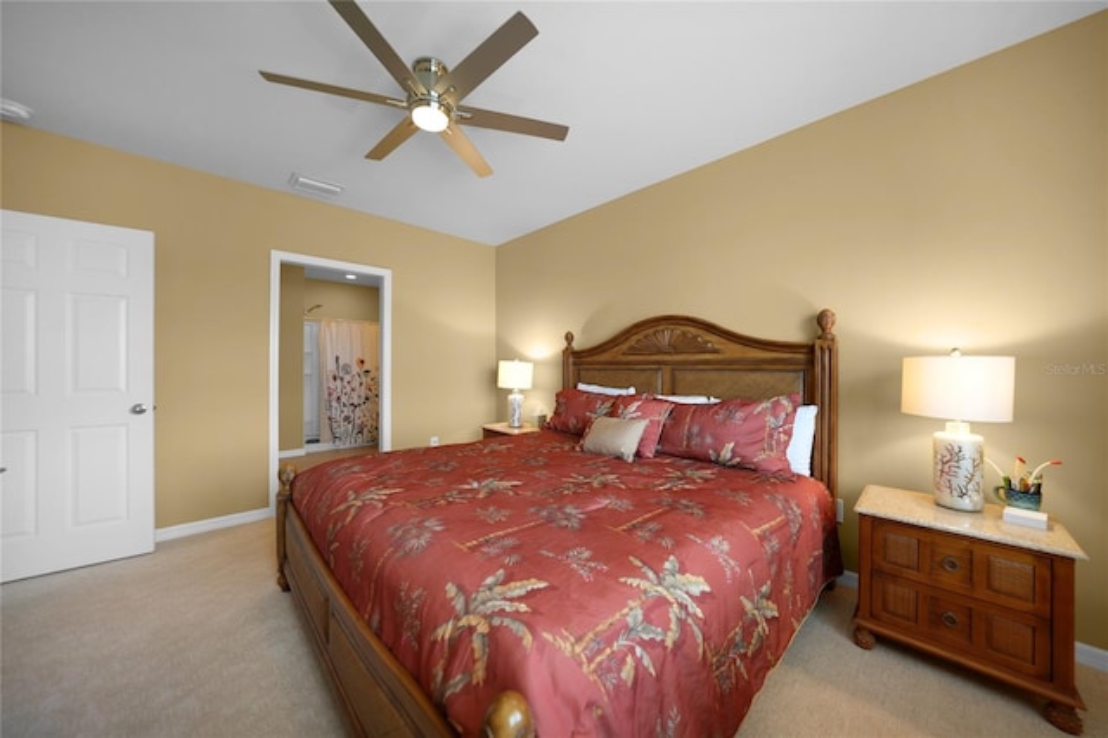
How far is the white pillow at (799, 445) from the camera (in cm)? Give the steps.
Opposite edges: (805, 405), (797, 474)
Real size: about 38.9 cm
Size in pixels = sqrt((805 - 797)^2 + (474 - 405)^2) = 69 px
Focal length: about 410 px
Depth = focal length * real size / size in pixels = 410 * 38.9 / 69 = 231.1 cm
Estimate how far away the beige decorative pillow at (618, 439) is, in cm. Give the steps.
Opposite edges: (582, 439), (641, 439)
Real size: about 34.6 cm
Size in pixels = 641 - 582 = 59 px
Depth = focal length * real size / size in pixels = 410 * 34.6 / 59 = 240.4 cm
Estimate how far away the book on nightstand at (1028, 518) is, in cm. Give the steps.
Opposite edges: (1001, 514), (1049, 522)
Real size: about 18.7 cm
Size in pixels = sqrt((1049 - 1001)^2 + (522 - 514)^2) = 49 px
Depth = focal length * real size / size in pixels = 410 * 18.7 / 49 = 156.5 cm
